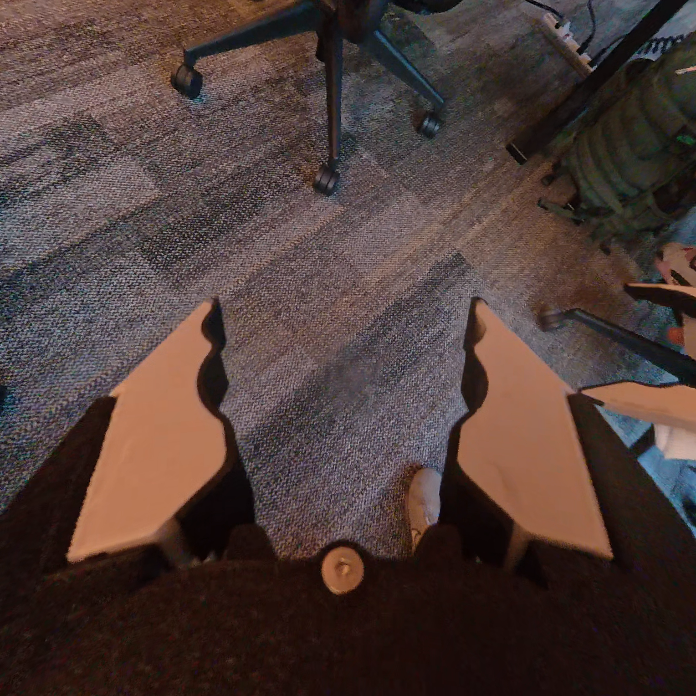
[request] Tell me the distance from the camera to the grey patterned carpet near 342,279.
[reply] About 86cm.
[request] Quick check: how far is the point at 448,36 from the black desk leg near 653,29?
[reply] About 57cm.
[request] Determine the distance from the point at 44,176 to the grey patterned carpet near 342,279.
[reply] About 63cm.
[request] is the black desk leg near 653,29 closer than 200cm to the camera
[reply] Yes.
